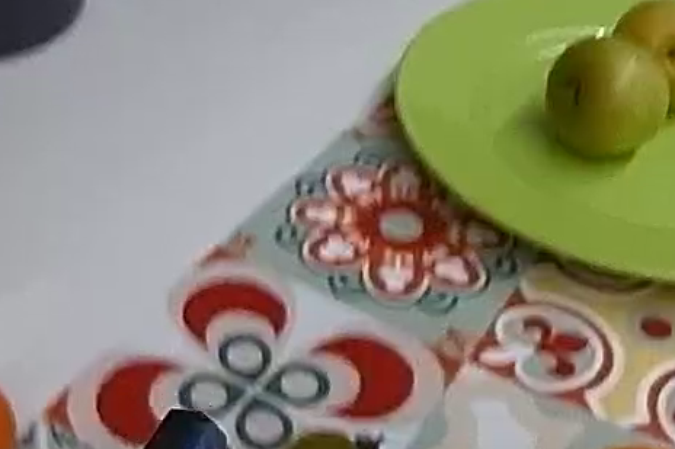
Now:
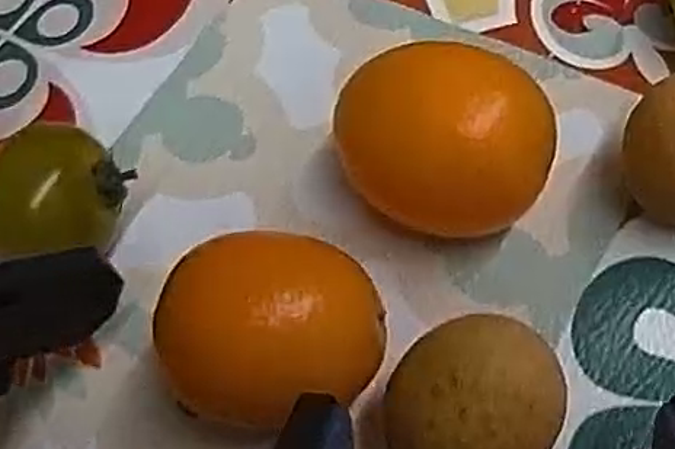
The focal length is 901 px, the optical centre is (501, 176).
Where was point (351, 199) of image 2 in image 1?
out of view
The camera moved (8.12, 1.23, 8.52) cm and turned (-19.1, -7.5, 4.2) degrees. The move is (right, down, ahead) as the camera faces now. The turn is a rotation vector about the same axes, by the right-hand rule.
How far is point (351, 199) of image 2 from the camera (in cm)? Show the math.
Same point in image 1: out of view, so can't triangulate
Depth by eye ~ 16.4 cm
